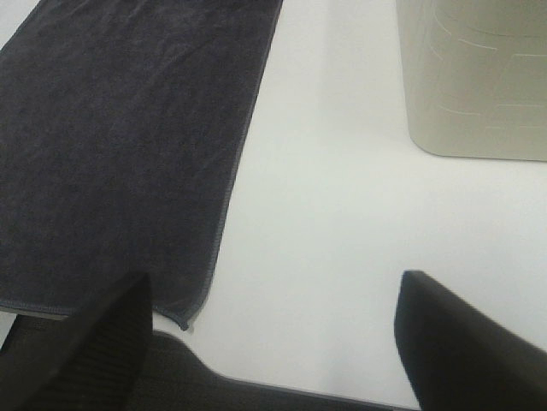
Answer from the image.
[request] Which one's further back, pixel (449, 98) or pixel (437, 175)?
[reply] pixel (437, 175)
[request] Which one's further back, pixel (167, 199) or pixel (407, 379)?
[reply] pixel (167, 199)
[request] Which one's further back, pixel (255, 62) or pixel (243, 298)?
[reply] pixel (255, 62)
